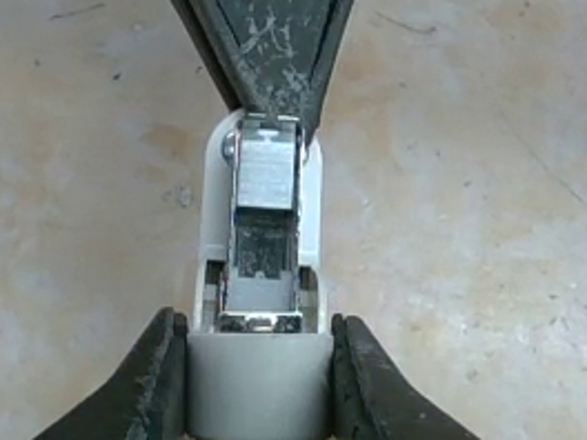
Q: in the picture how much farther away the stapler seen at (261, 227) is than the surface at (327, 358)
A: 55 mm
Q: Find the distance between the surface at (85, 270) and the stapler seen at (261, 227).
A: 163 mm
Q: What's the straight distance from the surface at (405, 214) over to the surface at (428, 283)?
A: 29 mm
Q: please estimate depth for the surface at (428, 283)
A: 326 mm
Q: What distance separates the surface at (405, 214) from the camera?
A: 337 mm
Q: Distance of the surface at (214, 418) from the lens?
A: 124 mm
Q: The surface at (214, 418) to the surface at (327, 358), how far?
A: 19 mm
